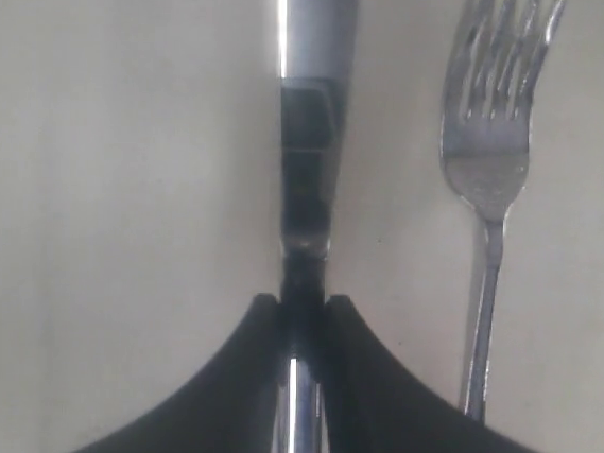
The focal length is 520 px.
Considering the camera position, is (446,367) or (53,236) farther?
(446,367)

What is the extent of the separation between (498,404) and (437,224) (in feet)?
0.200

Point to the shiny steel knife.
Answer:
(308, 186)

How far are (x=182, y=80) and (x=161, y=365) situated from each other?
7.9cm

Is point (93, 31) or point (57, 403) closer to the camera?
point (93, 31)

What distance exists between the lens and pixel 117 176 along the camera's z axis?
136mm

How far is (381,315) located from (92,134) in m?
0.093

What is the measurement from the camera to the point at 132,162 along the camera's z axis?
5.34 inches

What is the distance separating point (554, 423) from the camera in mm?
167

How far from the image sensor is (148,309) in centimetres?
14.5

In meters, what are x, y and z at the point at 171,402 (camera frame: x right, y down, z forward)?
(-0.018, 0.024, 0.073)

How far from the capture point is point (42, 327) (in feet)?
0.470

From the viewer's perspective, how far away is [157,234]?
0.141m

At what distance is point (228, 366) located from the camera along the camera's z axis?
8.4cm

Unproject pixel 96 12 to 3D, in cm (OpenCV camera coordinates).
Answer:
(-5.0, -5.2, 12.7)

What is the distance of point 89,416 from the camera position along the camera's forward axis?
0.494 ft

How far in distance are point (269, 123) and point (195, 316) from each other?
0.057m
